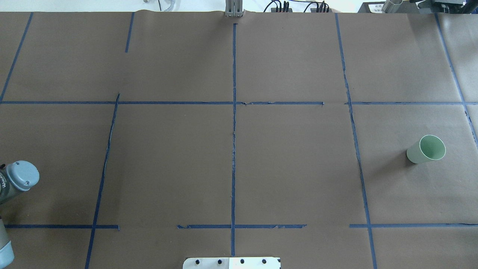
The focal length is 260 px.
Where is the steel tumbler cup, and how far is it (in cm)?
(388, 7), 107.8 cm
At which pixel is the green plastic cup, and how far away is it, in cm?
(429, 148), 80.6 cm
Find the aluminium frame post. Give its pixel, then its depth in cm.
(233, 8), 99.2 cm
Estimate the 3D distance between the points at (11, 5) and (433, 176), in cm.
181.2
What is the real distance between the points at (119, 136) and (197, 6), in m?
0.710
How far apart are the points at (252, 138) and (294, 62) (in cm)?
33.8
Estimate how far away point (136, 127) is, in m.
0.860
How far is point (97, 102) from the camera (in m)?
0.892
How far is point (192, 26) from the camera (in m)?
1.017
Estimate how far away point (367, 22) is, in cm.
102.5
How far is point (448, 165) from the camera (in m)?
0.824
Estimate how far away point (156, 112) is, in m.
0.885
